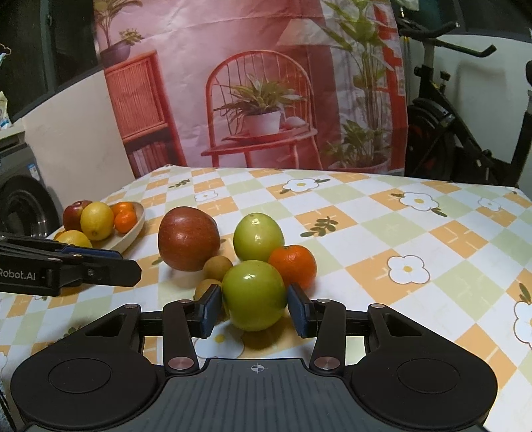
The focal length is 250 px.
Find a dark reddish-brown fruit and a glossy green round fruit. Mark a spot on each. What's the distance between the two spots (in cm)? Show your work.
Dark reddish-brown fruit: at (189, 237), depth ≈ 20.7 cm
Glossy green round fruit: at (253, 290), depth ≈ 13.4 cm
Difference in the image plane ≈ 6.2 cm
Depth difference = 20.7 − 13.4 = 7.3 cm
Total distance = √(difference in the image plane² + depth difference²) = √(6.2² + 7.3²) = 9.6 cm
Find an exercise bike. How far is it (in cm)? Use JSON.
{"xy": [435, 156], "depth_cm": 91.5}
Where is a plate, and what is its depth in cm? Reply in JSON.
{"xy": [124, 240], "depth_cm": 26.9}
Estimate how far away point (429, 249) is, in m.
0.194
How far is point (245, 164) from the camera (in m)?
0.926
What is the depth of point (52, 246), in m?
0.149
